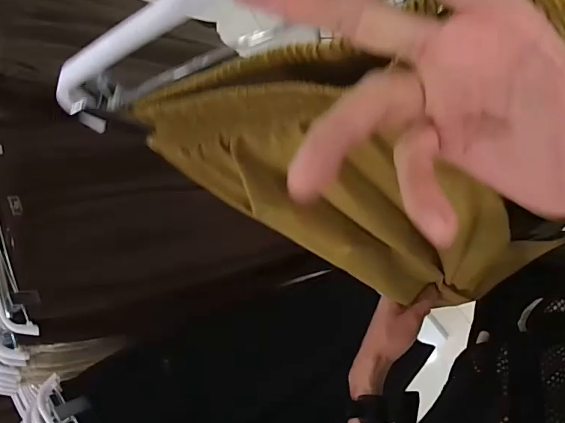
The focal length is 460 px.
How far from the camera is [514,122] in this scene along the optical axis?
0.163 m

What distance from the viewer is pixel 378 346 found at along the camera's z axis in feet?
1.682

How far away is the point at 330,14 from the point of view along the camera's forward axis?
149mm

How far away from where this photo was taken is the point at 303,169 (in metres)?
0.127

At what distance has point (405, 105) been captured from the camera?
155mm
